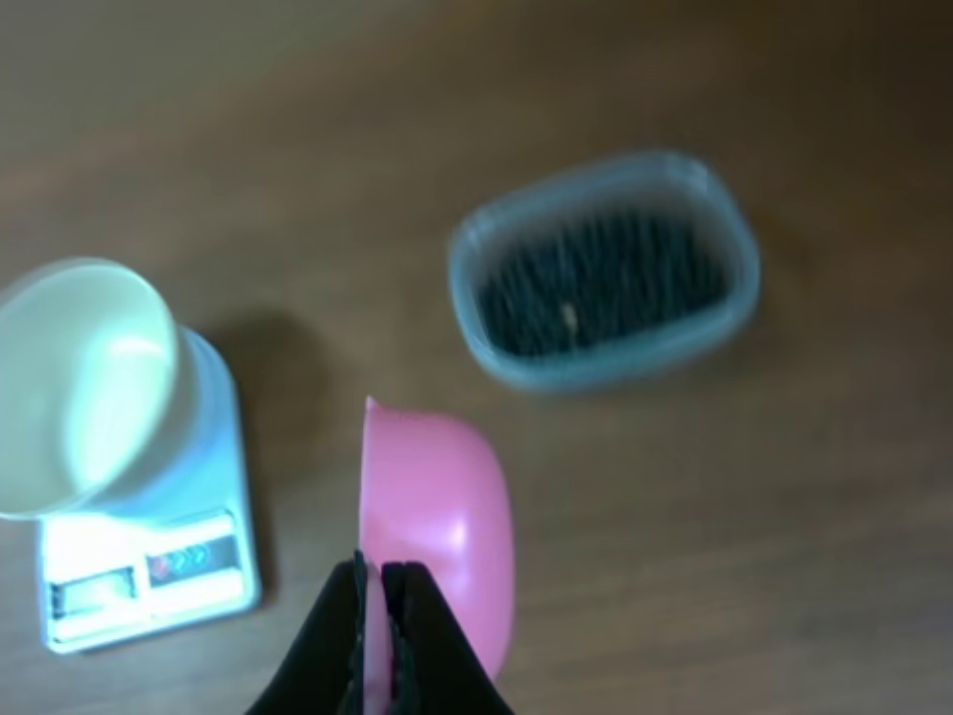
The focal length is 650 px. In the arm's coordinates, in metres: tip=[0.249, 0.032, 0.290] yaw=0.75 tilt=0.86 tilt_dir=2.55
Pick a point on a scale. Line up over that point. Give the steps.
Scale: at (143, 565)
Going straight down, the gripper lands at: (516, 621)
Offset right in the picture ≈ -0.236 m
Offset up in the picture ≈ 0.033 m
Picture right, in the arm's axes = (cos(yaw), sin(yaw)) = (cos(0.75), sin(0.75)) = (0.732, 0.682)
Picture up, in the arm's axes = (-sin(yaw), cos(yaw)) = (-0.682, 0.732)
Move = offset right × picture right + offset up × picture up = -0.236 × (0.732, 0.682) + 0.033 × (-0.682, 0.732) = (-0.195, -0.137) m
Goal = tip + move = (0.249, 0.032) + (-0.195, -0.137) = (0.054, -0.105) m
Distance to move = √((-0.195)² + (-0.137)²) = 0.238 m
Lined up to begin with (within 0.02 m)? 0.238 ≥ 0.02, so no
